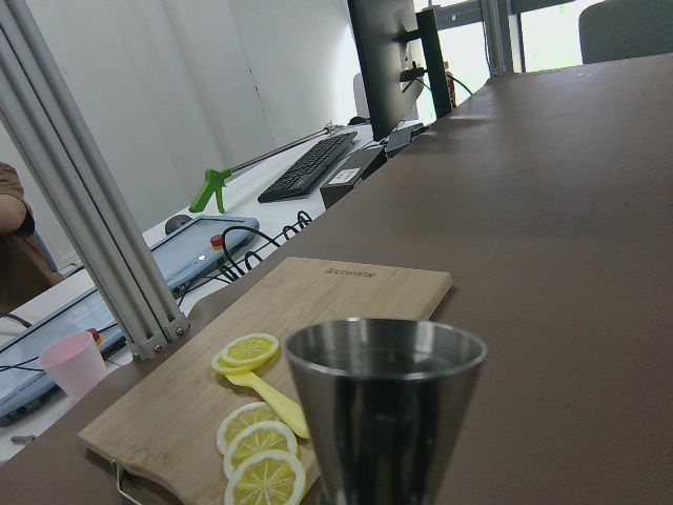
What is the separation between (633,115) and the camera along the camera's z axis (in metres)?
0.847

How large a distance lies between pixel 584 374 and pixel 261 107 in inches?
87.27

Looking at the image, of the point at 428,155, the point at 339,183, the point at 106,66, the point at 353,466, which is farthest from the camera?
the point at 106,66

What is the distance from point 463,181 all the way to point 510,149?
0.137 metres

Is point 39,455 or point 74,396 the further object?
point 74,396

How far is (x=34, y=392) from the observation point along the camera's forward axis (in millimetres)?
708

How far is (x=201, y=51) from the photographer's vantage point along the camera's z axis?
93.08 inches

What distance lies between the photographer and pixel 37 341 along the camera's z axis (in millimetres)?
844

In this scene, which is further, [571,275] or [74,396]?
[74,396]

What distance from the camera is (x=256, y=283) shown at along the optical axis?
65.6 cm

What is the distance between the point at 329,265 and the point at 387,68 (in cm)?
59.7

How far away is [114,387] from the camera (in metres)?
0.527

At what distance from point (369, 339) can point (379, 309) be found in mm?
377

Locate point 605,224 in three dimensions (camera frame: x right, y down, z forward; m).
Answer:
(0.311, -0.036, 0.567)

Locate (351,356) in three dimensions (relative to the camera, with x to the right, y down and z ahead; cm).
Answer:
(0.4, 2.7, 13.0)

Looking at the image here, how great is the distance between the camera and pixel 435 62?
3.744 feet

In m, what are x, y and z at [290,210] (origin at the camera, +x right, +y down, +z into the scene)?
(-0.109, -0.104, 1.147)

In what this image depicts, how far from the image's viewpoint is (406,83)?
116.9 cm

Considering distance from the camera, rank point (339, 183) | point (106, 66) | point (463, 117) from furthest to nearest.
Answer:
point (106, 66)
point (463, 117)
point (339, 183)

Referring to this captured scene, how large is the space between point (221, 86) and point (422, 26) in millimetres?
1554

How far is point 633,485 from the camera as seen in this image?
0.300 meters

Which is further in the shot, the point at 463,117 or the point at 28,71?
the point at 463,117

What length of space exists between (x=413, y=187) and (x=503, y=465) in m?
0.546
